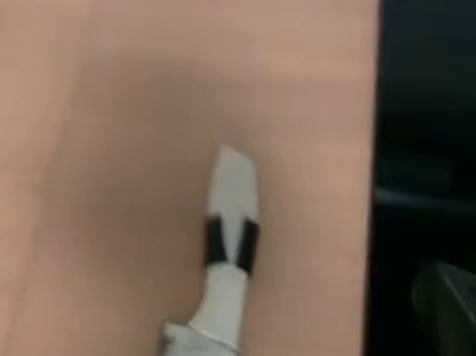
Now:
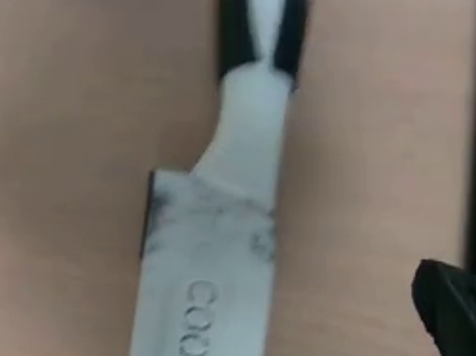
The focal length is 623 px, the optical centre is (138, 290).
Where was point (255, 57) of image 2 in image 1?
[225, 259]
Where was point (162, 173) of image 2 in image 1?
[168, 324]
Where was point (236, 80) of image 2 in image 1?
[214, 272]
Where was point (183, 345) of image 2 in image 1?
out of view
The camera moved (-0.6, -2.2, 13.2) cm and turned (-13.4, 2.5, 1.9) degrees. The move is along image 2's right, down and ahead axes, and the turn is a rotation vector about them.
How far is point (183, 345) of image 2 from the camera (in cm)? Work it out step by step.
Same point in image 1: out of view, so can't triangulate
Estimated depth: about 19.8 cm
